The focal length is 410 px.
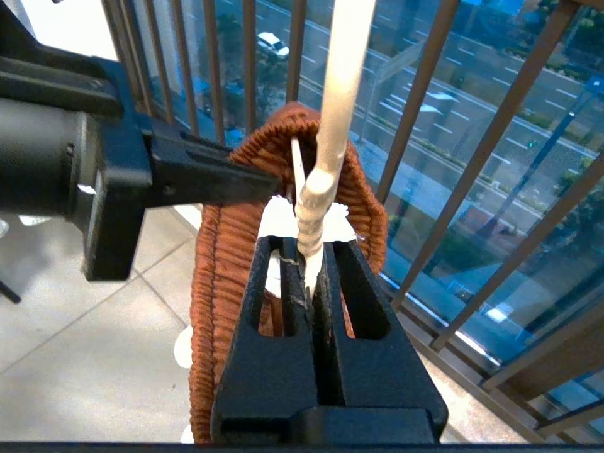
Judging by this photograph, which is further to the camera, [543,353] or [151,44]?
[151,44]

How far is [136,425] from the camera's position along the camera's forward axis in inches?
44.61

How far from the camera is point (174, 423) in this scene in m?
1.144

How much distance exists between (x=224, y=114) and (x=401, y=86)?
588 millimetres

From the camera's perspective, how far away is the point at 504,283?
0.774 metres

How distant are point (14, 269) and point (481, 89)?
1.616 meters

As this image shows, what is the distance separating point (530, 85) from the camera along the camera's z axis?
541mm

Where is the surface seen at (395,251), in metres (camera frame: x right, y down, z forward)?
(0.212, 0.058, 0.948)

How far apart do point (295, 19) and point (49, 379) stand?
4.081 feet

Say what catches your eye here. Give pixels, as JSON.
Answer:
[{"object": "hanger", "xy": [333, 94]}]

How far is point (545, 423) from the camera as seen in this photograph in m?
0.865

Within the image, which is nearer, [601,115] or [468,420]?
[601,115]

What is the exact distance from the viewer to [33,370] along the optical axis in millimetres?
1203

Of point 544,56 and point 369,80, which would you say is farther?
point 369,80

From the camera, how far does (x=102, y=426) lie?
112.3cm

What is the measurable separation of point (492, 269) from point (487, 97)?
331 mm

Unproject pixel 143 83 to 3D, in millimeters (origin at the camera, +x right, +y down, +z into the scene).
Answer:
(-548, -491, 1352)

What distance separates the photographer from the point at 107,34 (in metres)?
1.325
